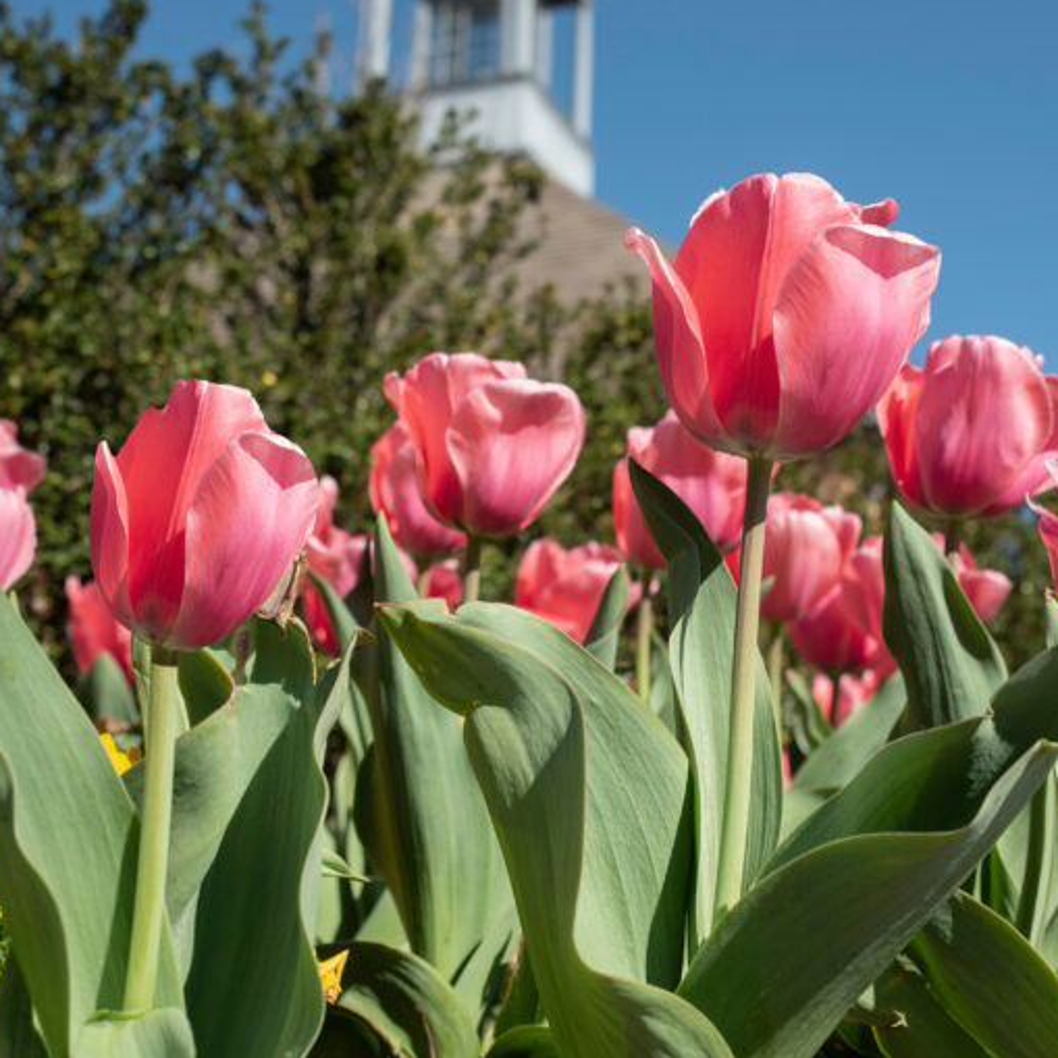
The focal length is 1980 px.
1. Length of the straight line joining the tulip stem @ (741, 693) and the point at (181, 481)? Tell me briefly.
Just about 5.3 in.
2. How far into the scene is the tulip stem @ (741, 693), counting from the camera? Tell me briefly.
Around 18.0 in.
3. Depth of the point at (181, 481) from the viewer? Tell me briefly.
17.3 in or so.
